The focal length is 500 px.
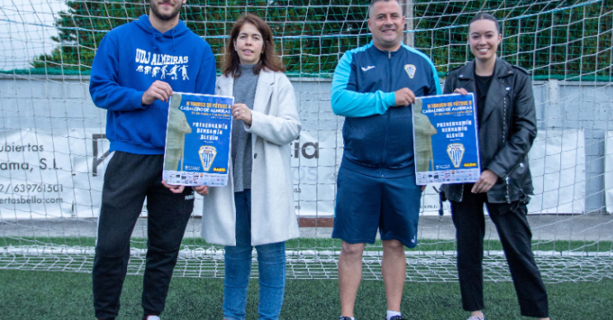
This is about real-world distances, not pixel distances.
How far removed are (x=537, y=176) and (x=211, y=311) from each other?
5.02 meters

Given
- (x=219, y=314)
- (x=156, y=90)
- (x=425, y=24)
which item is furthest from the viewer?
(x=425, y=24)

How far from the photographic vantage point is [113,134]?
8.33 feet

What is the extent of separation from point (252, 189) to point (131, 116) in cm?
71

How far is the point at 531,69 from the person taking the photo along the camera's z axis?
406cm

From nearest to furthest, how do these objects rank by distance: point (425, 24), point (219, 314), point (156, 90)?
point (156, 90) → point (219, 314) → point (425, 24)

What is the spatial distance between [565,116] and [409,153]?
220 inches

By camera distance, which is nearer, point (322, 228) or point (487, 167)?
point (487, 167)

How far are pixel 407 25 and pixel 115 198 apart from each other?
2881mm

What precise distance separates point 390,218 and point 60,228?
470cm

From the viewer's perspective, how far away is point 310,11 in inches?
179

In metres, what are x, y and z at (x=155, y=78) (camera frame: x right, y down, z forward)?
(-0.77, -0.42, 2.55)

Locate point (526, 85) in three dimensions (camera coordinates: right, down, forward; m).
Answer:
(1.17, -0.40, 2.65)

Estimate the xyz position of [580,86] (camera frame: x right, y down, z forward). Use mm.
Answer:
(3650, -988, 6661)

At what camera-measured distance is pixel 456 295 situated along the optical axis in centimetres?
367

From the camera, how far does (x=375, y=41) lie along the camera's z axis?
275 centimetres

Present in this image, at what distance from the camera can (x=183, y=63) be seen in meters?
2.58

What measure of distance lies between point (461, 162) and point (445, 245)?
2.88 metres

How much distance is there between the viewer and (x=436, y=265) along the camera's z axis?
4.42 meters

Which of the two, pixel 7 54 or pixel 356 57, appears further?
pixel 7 54

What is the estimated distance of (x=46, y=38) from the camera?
4477 millimetres

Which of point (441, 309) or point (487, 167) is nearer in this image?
point (487, 167)

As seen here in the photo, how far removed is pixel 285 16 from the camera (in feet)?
15.1
